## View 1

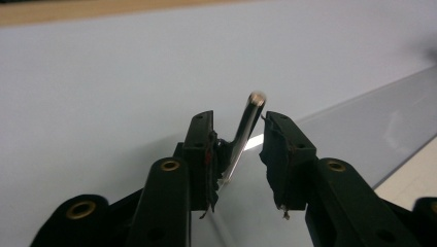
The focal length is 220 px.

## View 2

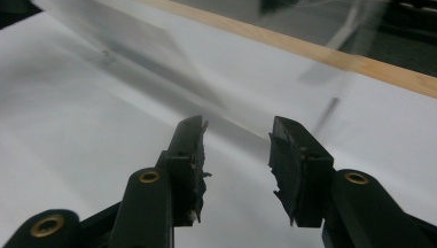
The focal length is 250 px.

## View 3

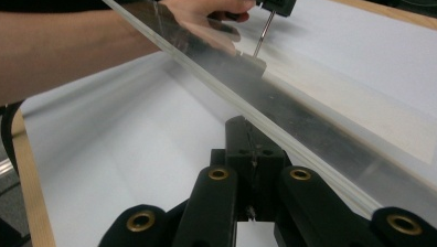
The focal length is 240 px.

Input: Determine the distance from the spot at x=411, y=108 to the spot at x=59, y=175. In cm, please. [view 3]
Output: 37.6 cm
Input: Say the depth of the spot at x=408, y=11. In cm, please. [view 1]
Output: 34.9 cm
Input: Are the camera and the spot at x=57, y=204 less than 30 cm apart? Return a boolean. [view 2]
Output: True
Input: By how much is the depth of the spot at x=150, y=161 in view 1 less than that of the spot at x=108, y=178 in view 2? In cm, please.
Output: 10.6 cm
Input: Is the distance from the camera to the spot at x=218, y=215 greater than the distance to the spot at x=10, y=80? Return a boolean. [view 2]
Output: False
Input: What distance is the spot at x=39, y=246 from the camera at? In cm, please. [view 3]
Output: 21.1 cm
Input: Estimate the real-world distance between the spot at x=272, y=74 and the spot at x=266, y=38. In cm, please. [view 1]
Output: 5.8 cm
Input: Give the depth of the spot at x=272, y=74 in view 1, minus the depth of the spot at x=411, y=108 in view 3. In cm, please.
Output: -4.1 cm
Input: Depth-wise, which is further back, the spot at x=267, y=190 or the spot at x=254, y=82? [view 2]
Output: The spot at x=254, y=82
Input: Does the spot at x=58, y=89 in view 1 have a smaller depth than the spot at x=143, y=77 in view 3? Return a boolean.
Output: True
